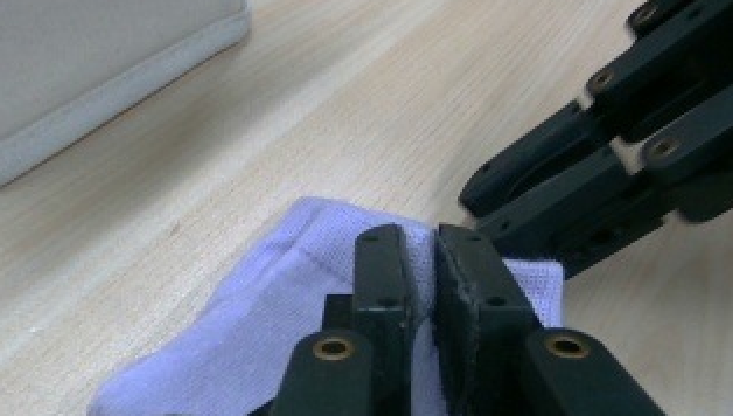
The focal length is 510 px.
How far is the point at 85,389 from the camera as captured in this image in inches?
4.28

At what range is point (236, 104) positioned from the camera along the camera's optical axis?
0.525 feet

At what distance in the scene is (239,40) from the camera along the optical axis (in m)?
0.173

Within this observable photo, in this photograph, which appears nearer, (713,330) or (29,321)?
(29,321)

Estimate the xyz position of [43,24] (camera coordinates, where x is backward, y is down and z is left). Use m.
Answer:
(-0.116, -0.041, 0.072)

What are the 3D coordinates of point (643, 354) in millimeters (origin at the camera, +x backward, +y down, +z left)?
(-138, 41, -78)

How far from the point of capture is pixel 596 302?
0.145 meters

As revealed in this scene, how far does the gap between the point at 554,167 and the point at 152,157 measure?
4.29 inches

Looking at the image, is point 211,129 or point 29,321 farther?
point 211,129

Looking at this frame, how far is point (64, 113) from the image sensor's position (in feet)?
0.438

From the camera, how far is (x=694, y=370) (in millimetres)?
138

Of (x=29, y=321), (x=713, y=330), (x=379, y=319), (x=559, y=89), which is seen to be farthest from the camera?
(x=559, y=89)

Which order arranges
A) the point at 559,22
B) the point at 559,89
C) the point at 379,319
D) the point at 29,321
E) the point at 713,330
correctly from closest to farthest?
the point at 379,319 < the point at 29,321 < the point at 713,330 < the point at 559,89 < the point at 559,22

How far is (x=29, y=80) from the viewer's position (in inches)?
4.77

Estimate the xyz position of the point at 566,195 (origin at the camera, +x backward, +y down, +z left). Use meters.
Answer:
(-0.111, -0.003, -0.044)

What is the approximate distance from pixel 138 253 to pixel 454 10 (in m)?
0.153

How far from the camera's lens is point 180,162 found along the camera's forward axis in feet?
0.475

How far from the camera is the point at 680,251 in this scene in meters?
0.161

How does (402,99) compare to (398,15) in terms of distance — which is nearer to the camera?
(402,99)

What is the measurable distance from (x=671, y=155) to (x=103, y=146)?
0.140m

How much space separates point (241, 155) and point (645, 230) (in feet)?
0.353

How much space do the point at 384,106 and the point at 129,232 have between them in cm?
8.8

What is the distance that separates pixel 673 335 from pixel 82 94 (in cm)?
17.7
